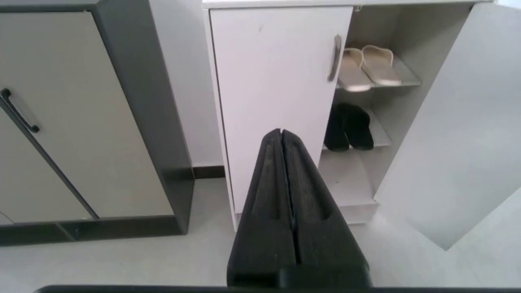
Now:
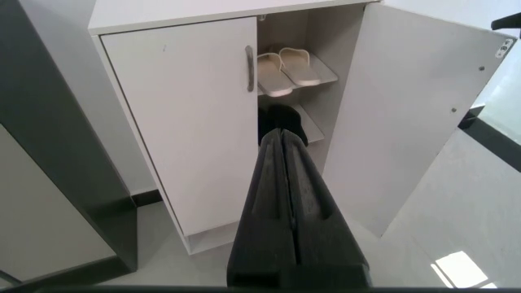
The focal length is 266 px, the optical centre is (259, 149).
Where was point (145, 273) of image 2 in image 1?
[192, 239]
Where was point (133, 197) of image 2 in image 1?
[194, 169]
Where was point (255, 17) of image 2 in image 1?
[351, 7]
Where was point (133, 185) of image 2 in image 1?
[197, 157]
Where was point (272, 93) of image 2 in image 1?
[349, 87]
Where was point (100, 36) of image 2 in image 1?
[210, 10]
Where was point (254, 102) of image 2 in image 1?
[331, 93]
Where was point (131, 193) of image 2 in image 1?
[193, 164]
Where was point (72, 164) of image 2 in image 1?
[156, 125]
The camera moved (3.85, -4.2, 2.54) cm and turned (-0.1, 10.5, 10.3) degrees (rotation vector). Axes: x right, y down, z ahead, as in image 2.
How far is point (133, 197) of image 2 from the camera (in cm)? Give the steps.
Same point in image 1: (194, 169)
Lens distortion: small
With the camera's turn undone = (194, 169) rotated by (0.1, -10.5, -10.3) degrees = (145, 186)
Disparity in x = 145 - 133 = 12 px
Pixels from centre = 145 - 259 = -114 px
Depth = (focal length · move right - pixels from centre · move ahead) / disparity = (266 · 3.85 - (-114) · 2.54) / 12 = (1024.1 - (-289.56)) / 12 = 1313.66 / 12 = 109.5 cm
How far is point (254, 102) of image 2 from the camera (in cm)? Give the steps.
Same point in image 1: (331, 93)
Lens distortion: small
With the camera's turn undone = (331, 93) rotated by (0.1, -10.5, -10.3) degrees = (270, 87)
Disparity in x = 270 - 254 = 16 px
Pixels from centre = 270 - 259 = 11 px
Depth = (focal length · move right - pixels from centre · move ahead) / disparity = (266 · 3.85 - 11 · 2.54) / 16 = (1024.1 - 27.94) / 16 = 996.16 / 16 = 62.3 cm
